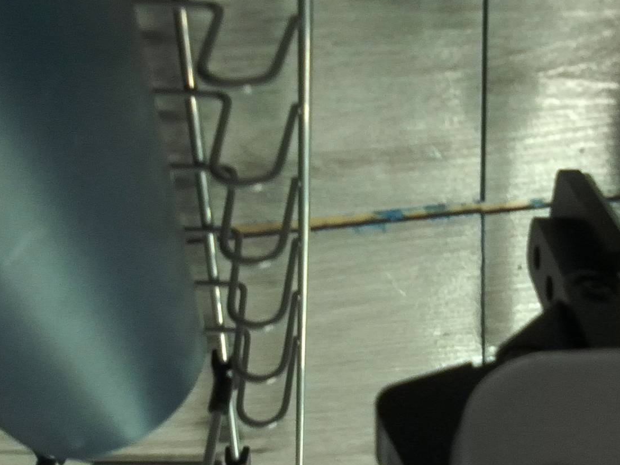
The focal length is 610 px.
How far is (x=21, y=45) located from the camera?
0.362ft

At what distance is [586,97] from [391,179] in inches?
3.04

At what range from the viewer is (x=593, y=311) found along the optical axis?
0.103 m

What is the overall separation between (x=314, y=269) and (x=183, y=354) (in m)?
0.077

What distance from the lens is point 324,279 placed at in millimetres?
266

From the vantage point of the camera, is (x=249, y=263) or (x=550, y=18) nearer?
(x=550, y=18)

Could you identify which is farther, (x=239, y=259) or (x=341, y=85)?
(x=239, y=259)

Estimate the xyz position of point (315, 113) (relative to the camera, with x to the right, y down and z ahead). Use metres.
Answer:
(0.002, -0.042, 0.214)

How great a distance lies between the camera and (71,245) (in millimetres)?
141

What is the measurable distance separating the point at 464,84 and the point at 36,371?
15.5cm

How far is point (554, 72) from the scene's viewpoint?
0.656 ft

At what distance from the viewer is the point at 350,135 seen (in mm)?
220

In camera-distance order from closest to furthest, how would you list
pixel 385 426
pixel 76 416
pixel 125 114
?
pixel 385 426
pixel 125 114
pixel 76 416

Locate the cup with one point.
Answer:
[20,183]

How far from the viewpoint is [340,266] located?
0.262 m

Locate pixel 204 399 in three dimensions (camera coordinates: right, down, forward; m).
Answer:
(-0.052, 0.085, 0.320)

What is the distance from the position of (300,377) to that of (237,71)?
0.531ft

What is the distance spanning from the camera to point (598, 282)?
0.362ft
